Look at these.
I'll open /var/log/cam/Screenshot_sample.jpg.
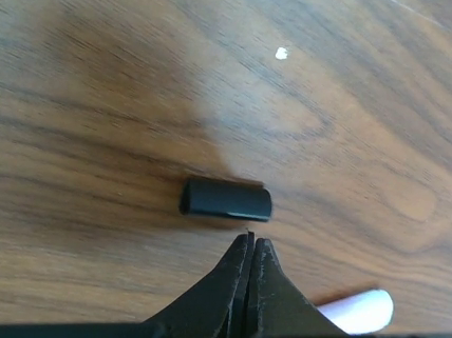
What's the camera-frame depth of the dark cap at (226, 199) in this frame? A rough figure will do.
14 centimetres.

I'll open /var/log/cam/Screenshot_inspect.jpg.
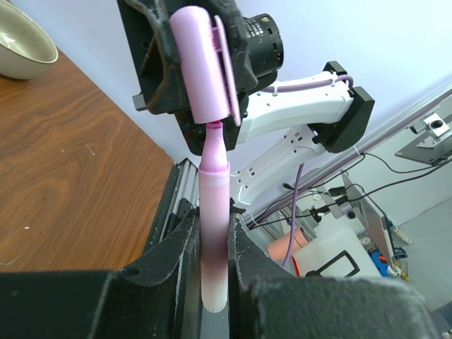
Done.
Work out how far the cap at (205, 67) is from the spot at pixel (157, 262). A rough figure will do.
7 centimetres.

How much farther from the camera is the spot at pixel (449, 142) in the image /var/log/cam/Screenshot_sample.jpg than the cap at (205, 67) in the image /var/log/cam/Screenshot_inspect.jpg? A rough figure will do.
6 centimetres.

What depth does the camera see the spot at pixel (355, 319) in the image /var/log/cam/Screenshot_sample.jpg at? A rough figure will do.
19 centimetres.

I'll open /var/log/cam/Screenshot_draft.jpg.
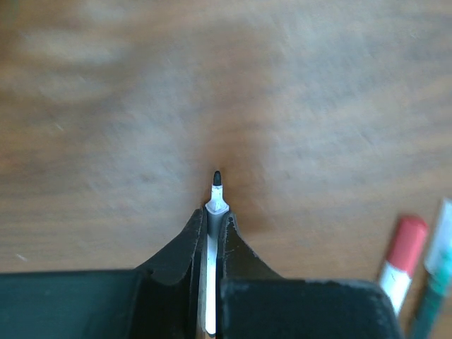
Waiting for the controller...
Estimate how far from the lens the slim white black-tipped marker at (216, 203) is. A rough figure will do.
14 centimetres.

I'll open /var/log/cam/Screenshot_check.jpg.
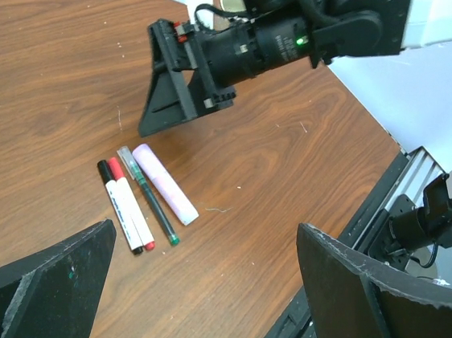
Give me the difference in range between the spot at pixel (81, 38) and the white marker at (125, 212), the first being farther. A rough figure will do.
10 centimetres.

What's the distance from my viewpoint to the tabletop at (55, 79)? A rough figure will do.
41 centimetres.

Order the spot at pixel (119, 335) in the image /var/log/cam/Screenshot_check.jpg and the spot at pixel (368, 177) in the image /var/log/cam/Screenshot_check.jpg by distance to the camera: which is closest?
The spot at pixel (119, 335) in the image /var/log/cam/Screenshot_check.jpg.

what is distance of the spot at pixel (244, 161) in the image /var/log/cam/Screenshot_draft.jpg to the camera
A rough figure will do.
14 centimetres.

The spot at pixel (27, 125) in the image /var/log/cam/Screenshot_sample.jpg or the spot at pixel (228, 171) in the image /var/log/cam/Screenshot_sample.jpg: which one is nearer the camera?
The spot at pixel (27, 125) in the image /var/log/cam/Screenshot_sample.jpg.

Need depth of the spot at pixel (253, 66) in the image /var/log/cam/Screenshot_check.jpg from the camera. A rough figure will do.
33 centimetres.

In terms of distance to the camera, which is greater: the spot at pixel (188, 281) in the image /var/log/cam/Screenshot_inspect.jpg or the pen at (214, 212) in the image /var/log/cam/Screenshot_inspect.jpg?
The pen at (214, 212) in the image /var/log/cam/Screenshot_inspect.jpg.

